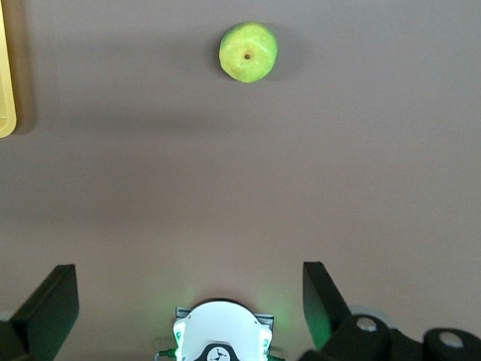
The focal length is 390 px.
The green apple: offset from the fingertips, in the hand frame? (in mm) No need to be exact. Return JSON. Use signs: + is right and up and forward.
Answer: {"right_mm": 56, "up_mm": 129, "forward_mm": 338}
